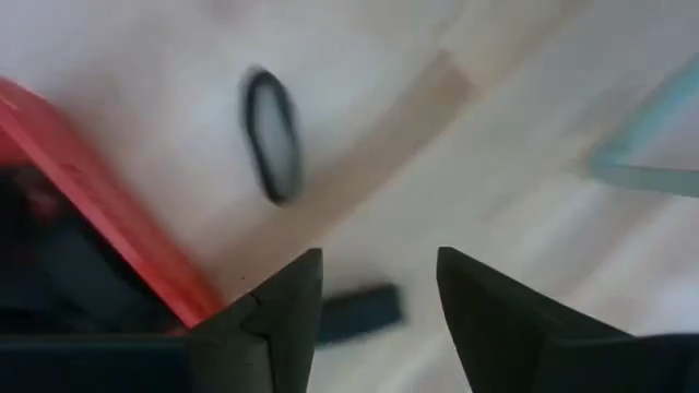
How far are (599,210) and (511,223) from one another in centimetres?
5.9

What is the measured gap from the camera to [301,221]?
0.178 metres

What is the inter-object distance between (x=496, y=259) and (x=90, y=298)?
201 mm

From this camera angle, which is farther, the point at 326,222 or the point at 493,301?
the point at 326,222

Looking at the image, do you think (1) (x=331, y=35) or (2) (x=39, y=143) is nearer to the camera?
(2) (x=39, y=143)

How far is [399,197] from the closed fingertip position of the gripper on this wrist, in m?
0.081

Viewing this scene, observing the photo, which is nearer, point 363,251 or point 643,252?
point 363,251

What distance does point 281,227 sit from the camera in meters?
0.176

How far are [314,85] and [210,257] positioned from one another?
0.097 metres

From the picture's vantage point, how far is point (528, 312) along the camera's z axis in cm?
6.5

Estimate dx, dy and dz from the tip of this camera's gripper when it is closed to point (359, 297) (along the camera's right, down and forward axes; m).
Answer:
(-0.006, 0.032, 0.074)

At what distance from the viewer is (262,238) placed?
0.575 feet

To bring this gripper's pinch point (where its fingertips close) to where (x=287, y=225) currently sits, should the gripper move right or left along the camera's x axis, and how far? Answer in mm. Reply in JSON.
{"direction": "left", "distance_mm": 42}

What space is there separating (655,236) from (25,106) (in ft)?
1.089

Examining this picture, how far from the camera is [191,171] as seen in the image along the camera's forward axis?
0.165 metres

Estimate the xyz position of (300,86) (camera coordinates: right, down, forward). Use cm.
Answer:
(-2.5, -5.4, 16.9)

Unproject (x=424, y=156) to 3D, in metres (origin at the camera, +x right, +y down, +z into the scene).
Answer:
(0.038, -0.023, 0.186)

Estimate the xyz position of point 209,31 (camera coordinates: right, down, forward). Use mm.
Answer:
(-65, -76, 159)

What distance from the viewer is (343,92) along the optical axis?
6.84 inches

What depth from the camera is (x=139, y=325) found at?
155 millimetres

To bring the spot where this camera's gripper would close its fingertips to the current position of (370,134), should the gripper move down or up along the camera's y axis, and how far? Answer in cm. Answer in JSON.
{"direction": "up", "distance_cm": 5.2}

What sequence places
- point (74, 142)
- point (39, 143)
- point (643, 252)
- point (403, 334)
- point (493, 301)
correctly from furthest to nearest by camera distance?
1. point (643, 252)
2. point (403, 334)
3. point (74, 142)
4. point (39, 143)
5. point (493, 301)

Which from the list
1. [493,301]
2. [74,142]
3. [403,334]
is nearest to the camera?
[493,301]

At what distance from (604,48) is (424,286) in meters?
0.169

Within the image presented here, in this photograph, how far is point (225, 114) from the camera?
165 millimetres

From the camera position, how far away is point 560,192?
20.4 centimetres

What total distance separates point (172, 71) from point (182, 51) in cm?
1.0
